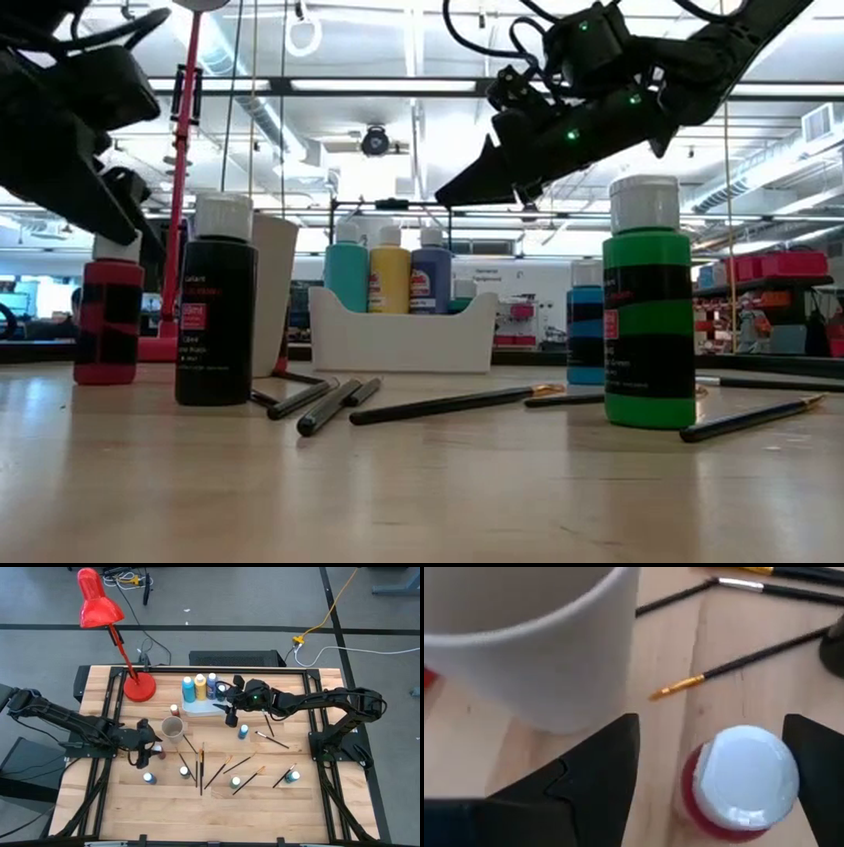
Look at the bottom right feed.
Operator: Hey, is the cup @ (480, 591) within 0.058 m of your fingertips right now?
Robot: No
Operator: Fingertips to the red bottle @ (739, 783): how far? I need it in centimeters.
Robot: 1.9 cm
